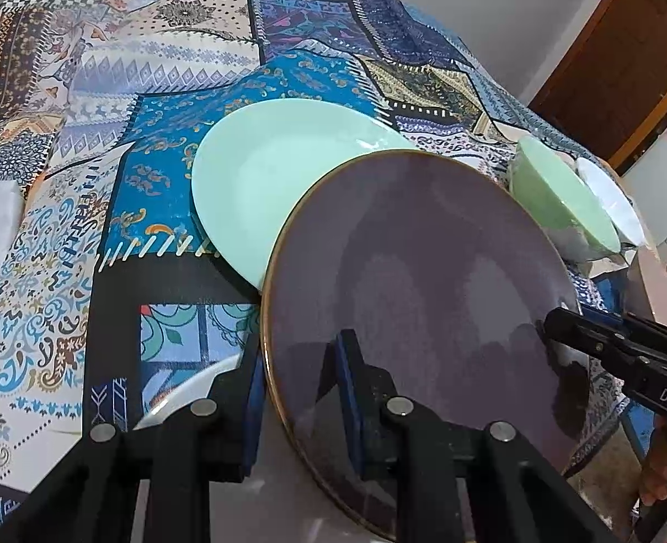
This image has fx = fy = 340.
Query: What's the additional depth of the green bowl at pixel x=558, y=199 compared with the point at x=231, y=227? (Unit: cm) Reply in plain English.
Result: 4.6 centimetres behind.
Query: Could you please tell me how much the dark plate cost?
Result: I can't tell from the photo.
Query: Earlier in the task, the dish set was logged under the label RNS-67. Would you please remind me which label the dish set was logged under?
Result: RNS-67
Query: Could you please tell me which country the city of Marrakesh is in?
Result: Marrakesh is in Morocco.
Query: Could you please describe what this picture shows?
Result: Black gripper jaws are near a dark purplish-brown plate, with other plates and bowls around it on a colourful patchwork-patterned cloth.
